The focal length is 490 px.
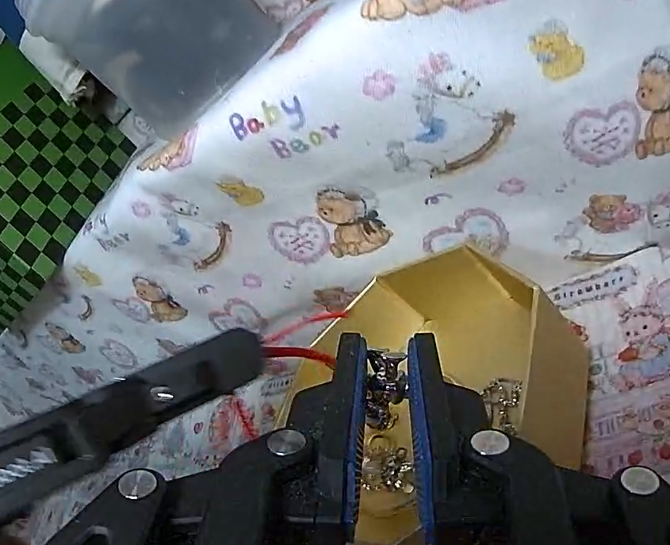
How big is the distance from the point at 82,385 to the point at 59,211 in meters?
0.195

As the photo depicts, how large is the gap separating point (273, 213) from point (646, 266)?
6.22 inches

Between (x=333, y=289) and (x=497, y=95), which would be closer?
(x=497, y=95)

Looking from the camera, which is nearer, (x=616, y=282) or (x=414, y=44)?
(x=414, y=44)

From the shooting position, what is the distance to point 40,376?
1.344 ft

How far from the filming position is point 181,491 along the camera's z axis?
0.242ft

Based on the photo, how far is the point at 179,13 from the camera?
0.168 metres

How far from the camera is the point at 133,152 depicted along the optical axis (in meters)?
0.319

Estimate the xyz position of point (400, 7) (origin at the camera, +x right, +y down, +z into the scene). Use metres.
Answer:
(0.018, -0.077, 0.126)

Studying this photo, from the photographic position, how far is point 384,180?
0.579 ft

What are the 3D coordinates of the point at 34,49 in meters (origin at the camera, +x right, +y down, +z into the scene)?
(-0.169, -0.114, 0.209)

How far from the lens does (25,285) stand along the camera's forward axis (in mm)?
252

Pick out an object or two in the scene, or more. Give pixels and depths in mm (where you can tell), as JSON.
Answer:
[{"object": "green checkered box", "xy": [14, 179], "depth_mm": 241}, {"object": "gold many-sided box", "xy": [512, 312], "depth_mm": 194}, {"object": "red cord", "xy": [300, 351]}, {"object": "translucent plastic jar", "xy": [147, 3], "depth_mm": 162}]

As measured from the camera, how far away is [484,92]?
5.36 inches

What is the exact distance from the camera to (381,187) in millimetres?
180

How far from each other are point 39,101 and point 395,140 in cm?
25.3

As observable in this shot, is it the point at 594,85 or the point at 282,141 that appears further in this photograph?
the point at 282,141

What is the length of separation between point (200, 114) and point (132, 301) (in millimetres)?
131
